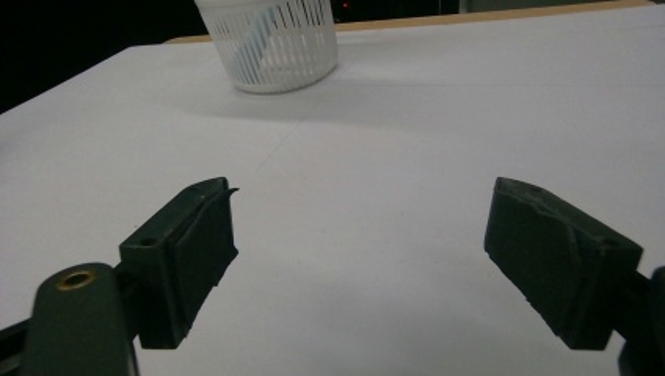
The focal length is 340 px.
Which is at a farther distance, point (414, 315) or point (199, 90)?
point (199, 90)

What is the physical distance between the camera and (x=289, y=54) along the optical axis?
0.316 metres

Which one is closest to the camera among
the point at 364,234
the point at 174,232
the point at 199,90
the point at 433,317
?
the point at 174,232

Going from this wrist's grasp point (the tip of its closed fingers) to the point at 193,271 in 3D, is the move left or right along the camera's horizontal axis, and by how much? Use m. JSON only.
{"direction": "left", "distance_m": 0.039}

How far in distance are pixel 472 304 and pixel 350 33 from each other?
15.45 inches

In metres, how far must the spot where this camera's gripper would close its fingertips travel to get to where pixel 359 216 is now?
0.083

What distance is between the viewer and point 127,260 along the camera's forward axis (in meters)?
0.066

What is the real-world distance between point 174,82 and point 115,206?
0.800 ft

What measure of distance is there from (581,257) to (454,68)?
0.276m

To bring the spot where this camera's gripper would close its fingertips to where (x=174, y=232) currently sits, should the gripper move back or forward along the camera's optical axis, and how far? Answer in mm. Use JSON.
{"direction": "back", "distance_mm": 42}

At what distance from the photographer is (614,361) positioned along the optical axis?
0.105m

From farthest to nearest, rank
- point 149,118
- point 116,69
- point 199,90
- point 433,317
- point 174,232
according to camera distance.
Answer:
point 116,69 → point 199,90 → point 149,118 → point 433,317 → point 174,232

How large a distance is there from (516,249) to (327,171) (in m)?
0.157

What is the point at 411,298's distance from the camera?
0.152 meters

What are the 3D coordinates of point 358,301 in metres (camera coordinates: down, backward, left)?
(0.052, -0.156, -0.012)

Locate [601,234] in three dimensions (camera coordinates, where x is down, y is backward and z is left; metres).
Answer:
(0.009, -0.067, -0.054)

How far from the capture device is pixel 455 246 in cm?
16.7

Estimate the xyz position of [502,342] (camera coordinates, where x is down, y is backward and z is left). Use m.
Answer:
(0.060, -0.131, -0.066)

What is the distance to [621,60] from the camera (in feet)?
0.852

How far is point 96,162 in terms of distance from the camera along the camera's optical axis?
0.319 metres

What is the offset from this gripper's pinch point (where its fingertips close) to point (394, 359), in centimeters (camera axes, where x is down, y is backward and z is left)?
(6.2, -2.2, -1.6)

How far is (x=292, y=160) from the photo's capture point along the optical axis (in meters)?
0.251

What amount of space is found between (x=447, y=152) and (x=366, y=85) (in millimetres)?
129

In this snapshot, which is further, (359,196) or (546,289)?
(359,196)

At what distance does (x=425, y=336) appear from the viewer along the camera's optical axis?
0.139 meters

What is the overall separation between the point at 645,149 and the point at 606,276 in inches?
6.92

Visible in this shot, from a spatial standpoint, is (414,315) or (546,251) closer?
(546,251)
